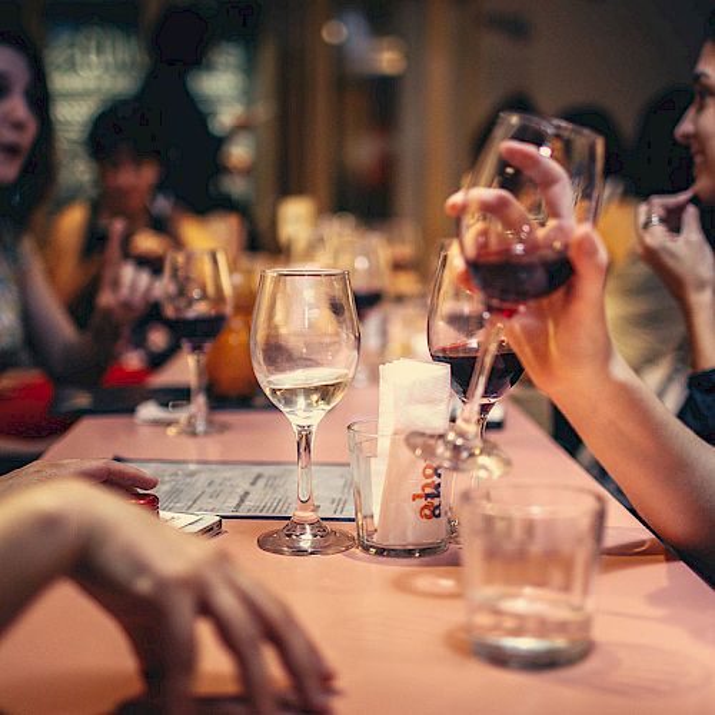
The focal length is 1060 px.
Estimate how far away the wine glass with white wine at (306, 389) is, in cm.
110.8
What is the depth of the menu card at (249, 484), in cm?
132.5
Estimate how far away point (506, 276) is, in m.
0.94
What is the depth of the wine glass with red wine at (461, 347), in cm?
121.3
